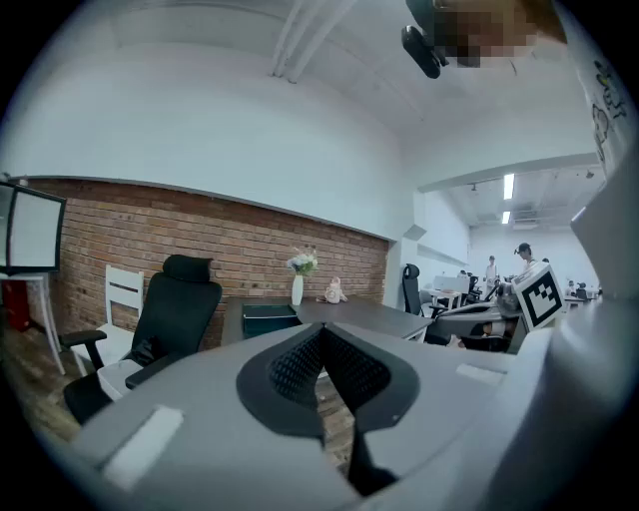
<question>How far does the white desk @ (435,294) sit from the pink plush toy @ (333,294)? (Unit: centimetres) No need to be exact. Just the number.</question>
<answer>197</answer>
